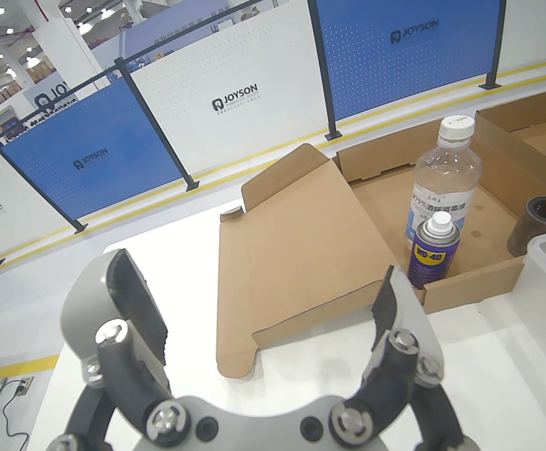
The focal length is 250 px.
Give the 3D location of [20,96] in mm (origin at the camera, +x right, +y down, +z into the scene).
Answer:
(-2740, -1427, 2512)

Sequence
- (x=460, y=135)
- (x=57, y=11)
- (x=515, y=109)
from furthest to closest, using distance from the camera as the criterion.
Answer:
(x=57, y=11) → (x=515, y=109) → (x=460, y=135)

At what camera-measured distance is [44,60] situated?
260.8 cm

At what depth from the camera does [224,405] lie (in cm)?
28.6

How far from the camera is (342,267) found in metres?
0.331

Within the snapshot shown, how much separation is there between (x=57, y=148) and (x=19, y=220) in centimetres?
124.4

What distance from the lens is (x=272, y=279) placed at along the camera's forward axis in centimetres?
37.9

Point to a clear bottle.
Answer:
[446, 175]

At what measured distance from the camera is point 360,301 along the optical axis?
26.4 cm

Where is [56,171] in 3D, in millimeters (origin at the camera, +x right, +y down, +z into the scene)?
(-2139, -551, 2329)

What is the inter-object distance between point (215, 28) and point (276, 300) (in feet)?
8.023

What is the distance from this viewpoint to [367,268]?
1.024 feet

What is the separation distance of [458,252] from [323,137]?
2324 mm

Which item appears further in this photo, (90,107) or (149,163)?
(149,163)

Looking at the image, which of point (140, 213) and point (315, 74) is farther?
point (140, 213)

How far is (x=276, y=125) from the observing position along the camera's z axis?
2.395m

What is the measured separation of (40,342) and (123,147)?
1748 mm

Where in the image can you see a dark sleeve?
[545, 222]

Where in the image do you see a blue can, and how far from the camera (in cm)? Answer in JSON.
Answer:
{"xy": [433, 251], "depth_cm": 27.2}

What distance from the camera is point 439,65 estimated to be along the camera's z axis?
2.238 m
